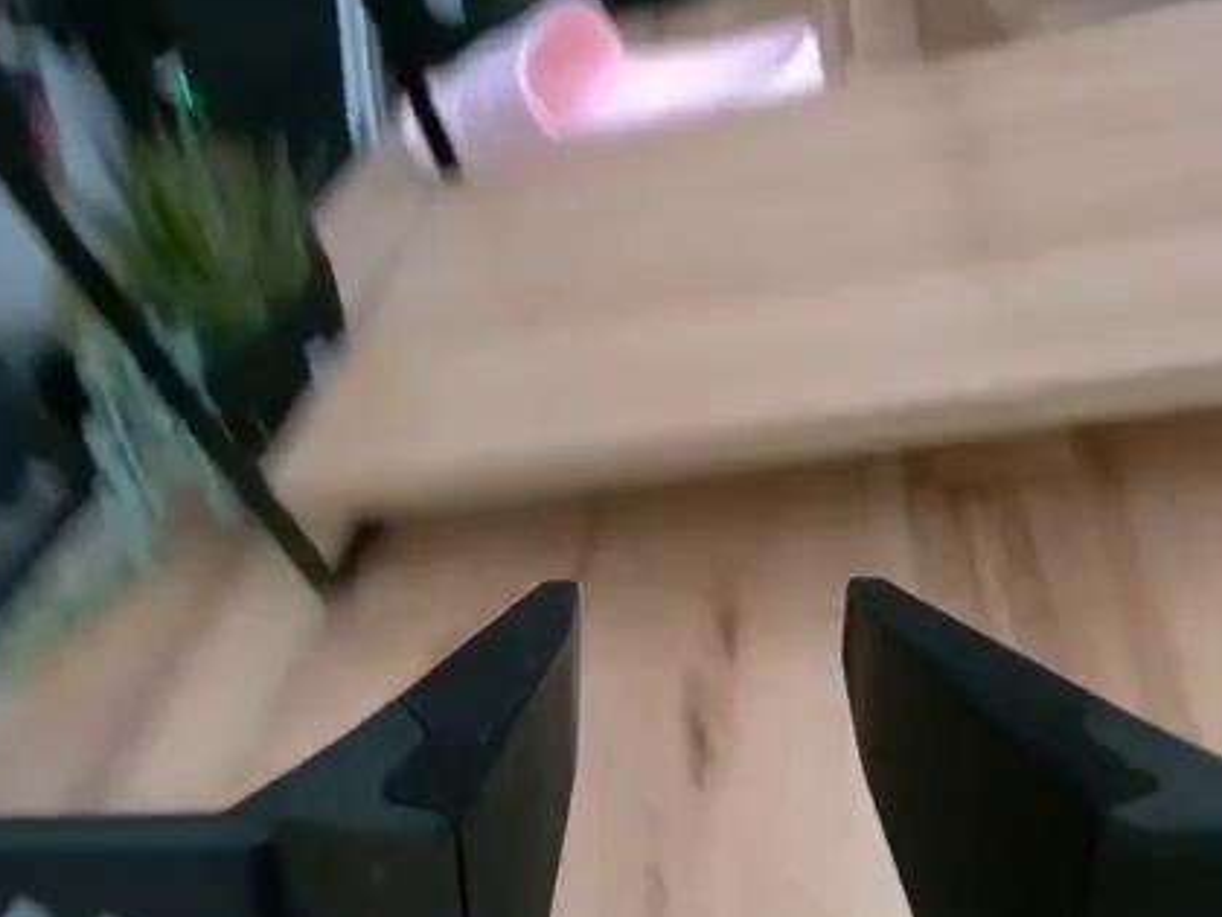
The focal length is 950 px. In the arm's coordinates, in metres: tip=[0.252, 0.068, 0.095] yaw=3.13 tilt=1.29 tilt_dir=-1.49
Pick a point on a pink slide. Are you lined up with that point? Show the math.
Pink slide: pixel (618, 62)
Where the gripper would land if lowered straight down: (836, 895)
Gap right in the picture ~ -0.035 m
Gap up in the picture ~ 0.445 m
Picture right, in the arm's axes = (cos(yaw), sin(yaw)) = (cos(3.13), sin(3.13)) = (-1.000, 0.012)
Picture up, in the arm's axes = (-sin(yaw), cos(yaw)) = (-0.012, -1.000)
Move = gap right * picture right + gap up * picture up = -0.035 * (-1.000, 0.012) + 0.445 * (-0.012, -1.000) = (0.030, -0.445) m
Goal = tip + move = (0.252, 0.068) + (0.030, -0.445) = (0.282, -0.377) m
Length of the move = sqrt(0.030**2 + (-0.445)**2) = 0.446 m
Lined up (within 0.02 m)? 0.446 >= 0.02, so no
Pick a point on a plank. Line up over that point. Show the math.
Plank: pixel (906, 283)
Where the gripper would land if lowered straight down: (836, 895)
Gap right in the picture ~ 0.048 m
Gap up in the picture ~ 0.160 m
Picture right, in the arm's axes = (cos(yaw), sin(yaw)) = (cos(3.13), sin(3.13)) = (-1.000, 0.012)
Picture up, in the arm's axes = (-sin(yaw), cos(yaw)) = (-0.012, -1.000)
Move = gap right * picture right + gap up * picture up = 0.048 * (-1.000, 0.012) + 0.160 * (-0.012, -1.000) = (-0.050, -0.159) m
Goal = tip + move = (0.252, 0.068) + (-0.050, -0.159) = (0.202, -0.091) m
Length of the move = sqrt((-0.050)**2 + (-0.159)**2) = 0.167 m
Lined up to begin with (within 0.02 m)? 0.167 >= 0.02, so no
